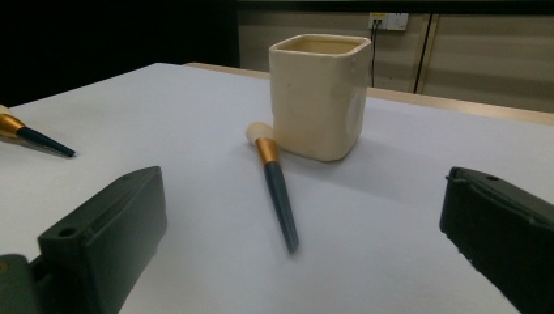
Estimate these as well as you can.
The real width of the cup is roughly 9cm.
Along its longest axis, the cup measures 13cm.
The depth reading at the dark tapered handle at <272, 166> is 26cm.
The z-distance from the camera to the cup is 24cm.
